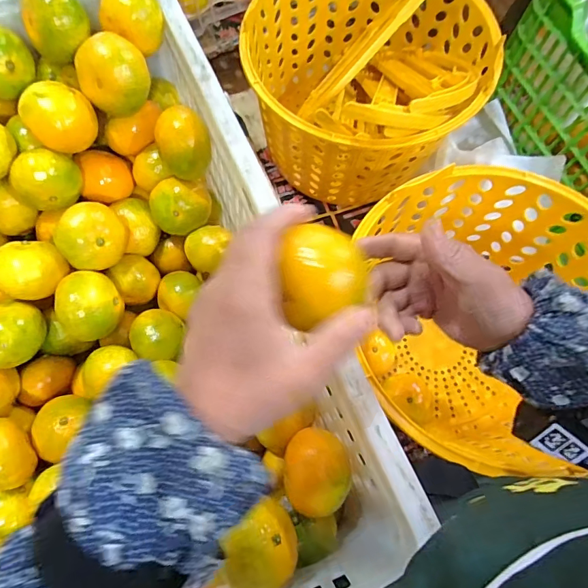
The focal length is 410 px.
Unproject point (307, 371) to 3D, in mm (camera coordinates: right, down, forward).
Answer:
(6, 39, 204)

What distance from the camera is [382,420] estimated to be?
0.935ft

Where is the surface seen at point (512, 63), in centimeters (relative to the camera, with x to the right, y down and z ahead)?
(32.9, -34.8, 66.5)

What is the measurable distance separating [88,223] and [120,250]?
41 mm

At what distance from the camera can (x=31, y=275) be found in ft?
1.215

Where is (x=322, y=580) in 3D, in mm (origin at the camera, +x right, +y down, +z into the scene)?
(20, 216, 307)

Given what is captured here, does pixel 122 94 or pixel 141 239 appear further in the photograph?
pixel 141 239

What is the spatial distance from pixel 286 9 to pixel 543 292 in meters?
0.585

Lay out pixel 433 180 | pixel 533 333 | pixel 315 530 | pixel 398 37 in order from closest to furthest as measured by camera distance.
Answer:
pixel 533 333 → pixel 315 530 → pixel 433 180 → pixel 398 37

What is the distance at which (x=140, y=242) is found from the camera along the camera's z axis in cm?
45.0

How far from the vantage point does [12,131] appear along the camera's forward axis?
15.64 inches

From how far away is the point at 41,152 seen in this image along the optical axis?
0.383m

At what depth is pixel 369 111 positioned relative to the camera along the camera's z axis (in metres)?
0.470

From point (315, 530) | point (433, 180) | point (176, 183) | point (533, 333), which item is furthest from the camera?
point (433, 180)

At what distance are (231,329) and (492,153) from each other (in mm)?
637

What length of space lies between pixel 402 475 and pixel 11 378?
37.8 centimetres

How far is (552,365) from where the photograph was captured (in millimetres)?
270

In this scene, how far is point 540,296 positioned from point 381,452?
145mm

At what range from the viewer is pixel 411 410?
1.757 ft

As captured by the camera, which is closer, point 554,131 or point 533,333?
point 533,333

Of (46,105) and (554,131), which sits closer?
(46,105)

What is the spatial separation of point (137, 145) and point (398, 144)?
31.3 centimetres

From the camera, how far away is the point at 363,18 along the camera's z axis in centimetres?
70.4
